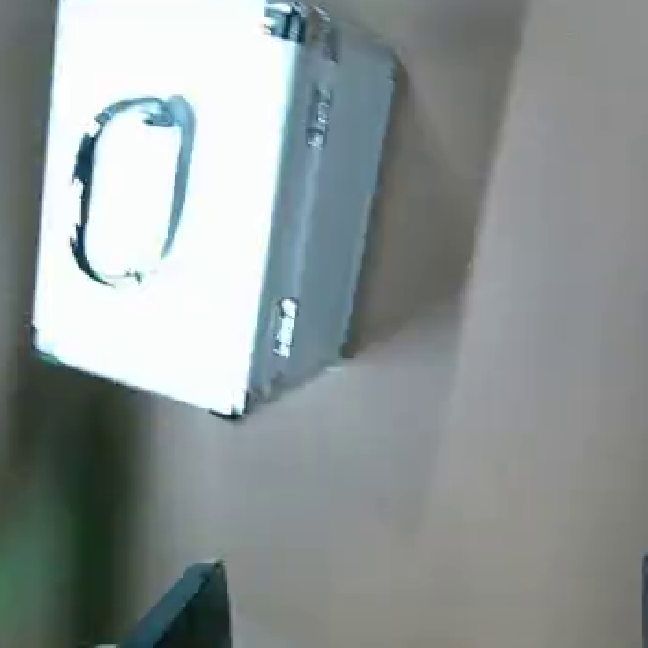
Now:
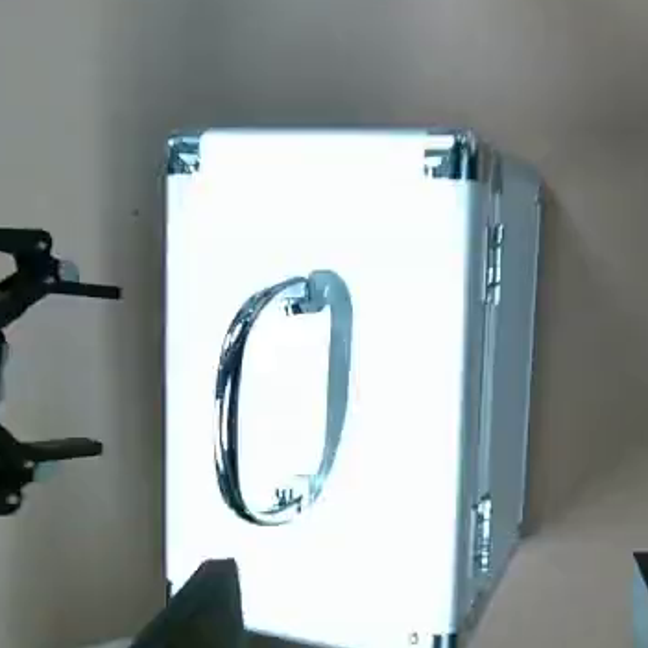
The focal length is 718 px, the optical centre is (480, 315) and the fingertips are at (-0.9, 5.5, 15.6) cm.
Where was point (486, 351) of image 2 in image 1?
[304, 184]
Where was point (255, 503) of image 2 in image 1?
[102, 269]
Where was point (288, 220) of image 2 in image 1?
[153, 49]
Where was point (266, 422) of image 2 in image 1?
[120, 208]
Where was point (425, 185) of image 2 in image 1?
[259, 39]
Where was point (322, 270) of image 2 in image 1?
[176, 95]
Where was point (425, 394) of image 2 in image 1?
[244, 206]
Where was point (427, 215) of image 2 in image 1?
[258, 63]
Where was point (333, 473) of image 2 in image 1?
[168, 257]
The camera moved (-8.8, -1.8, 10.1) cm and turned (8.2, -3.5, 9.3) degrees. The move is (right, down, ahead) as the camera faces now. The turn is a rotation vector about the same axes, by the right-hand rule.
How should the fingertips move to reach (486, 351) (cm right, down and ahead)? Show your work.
In image 1: (304, 184)
Lens distortion: small
Without the rotation = (304, 184) rotated by (-8.2, 3.5, -9.3) degrees = (342, 315)
Shift in x = 342 - 486 = -144 px
Pixels from centre = 342 - 480 = -138 px
Depth = (focal length * move right - pixels from centre * move ahead) / shift = (718 * (-8.8) - (-138) * 10.1) / (-144) = (-6318.4 - (-1393.8)) / (-144) = -4924.6 / (-144) = 34.2 cm
Right of the camera = (x - centre x) * depth / focal length = (486 - 480) * 34.2 / 718 = 0.3 cm
Down from the camera = (y - centre y) * depth / focal length = (351 - 315) * 34.2 / 718 = 1.7 cm
Offset = (right, down, depth) - fingertips = (0.3, 1.7, 34.2) - (-0.9, 5.5, 15.6) = (1.2, -3.8, 18.6) cm
If I closed now, would that point be between the fingertips? no
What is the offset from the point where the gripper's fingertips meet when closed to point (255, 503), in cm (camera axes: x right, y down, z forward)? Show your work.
In image 1: (102, 269)
Lens distortion: small
Without the rotation = (102, 269) rotated by (-8.2, 3.5, -9.3) degrees = (160, 428)
Shift in x = 160 - 255 = -95 px
Pixels from centre = 160 - 480 = -320 px
Depth = (focal length * move right - pixels from centre * move ahead) / shift = (718 * (-8.8) - (-320) * 10.1) / (-95) = (-6318.4 - (-3232)) / (-95) = -3086.4 / (-95) = 32.5 cm
Right of the camera = (x - centre x) * depth / focal length = (255 - 480) * 32.5 / 718 = -10.2 cm
Down from the camera = (y - centre y) * depth / focal length = (503 - 315) * 32.5 / 718 = 8.5 cm
Offset = (right, down, depth) - fingertips = (-10.2, 8.5, 32.5) - (-0.9, 5.5, 15.6) = (-9.3, 3.0, 16.9) cm
If I closed now, would that point be between the fingertips? no
